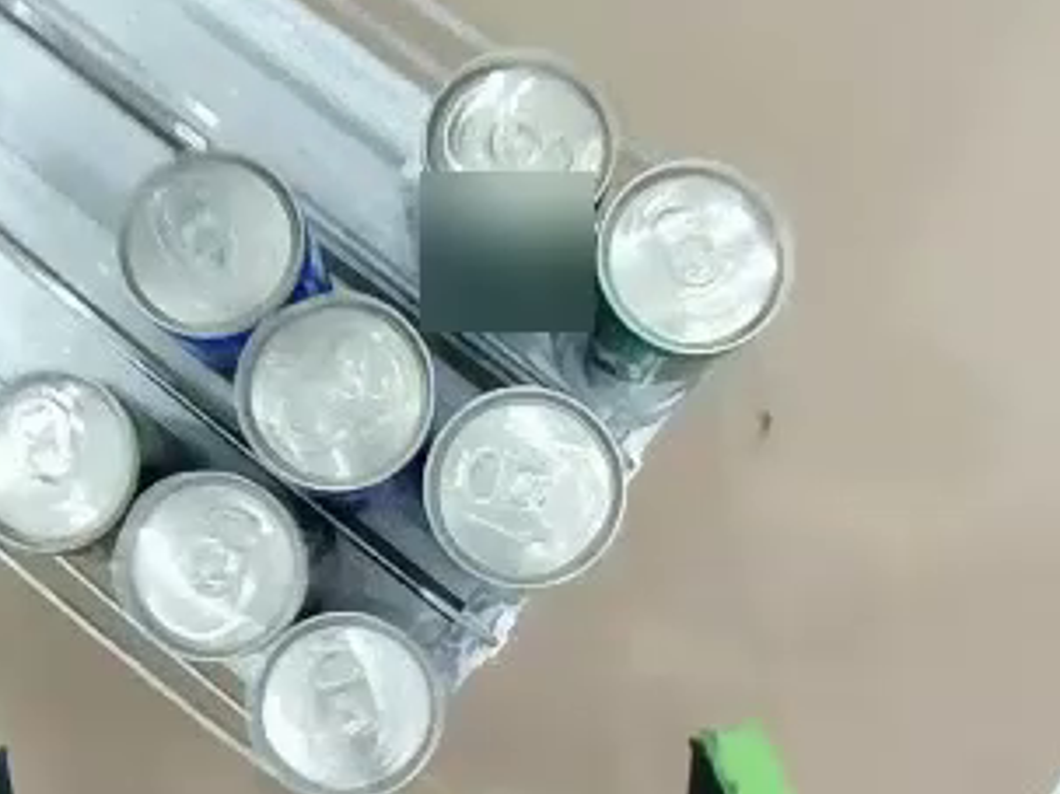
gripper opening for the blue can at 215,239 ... 2 inches.
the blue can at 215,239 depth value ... 13 inches.
